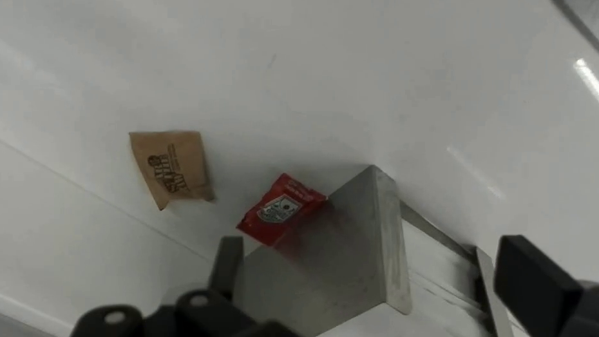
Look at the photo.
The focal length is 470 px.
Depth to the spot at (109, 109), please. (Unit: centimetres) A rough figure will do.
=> 30cm
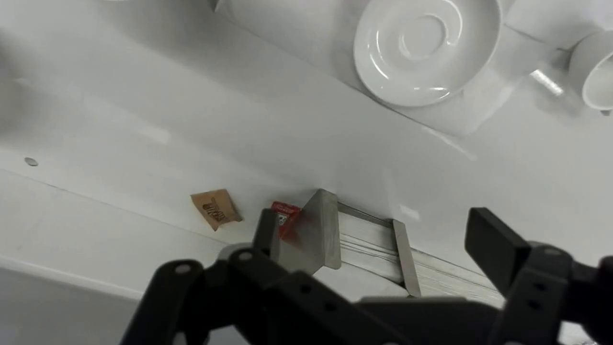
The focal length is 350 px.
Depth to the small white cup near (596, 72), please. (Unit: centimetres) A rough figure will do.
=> 31cm
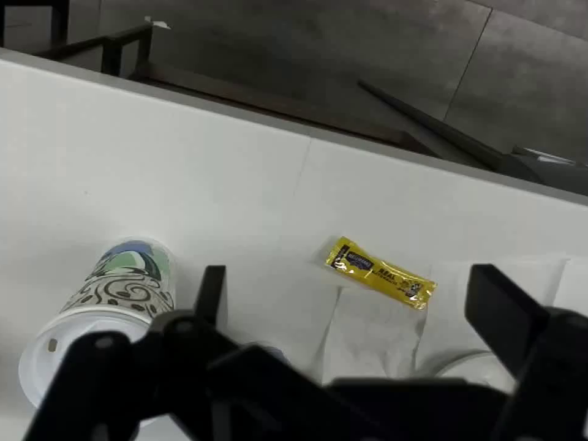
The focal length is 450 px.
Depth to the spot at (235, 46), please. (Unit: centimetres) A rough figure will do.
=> 121cm
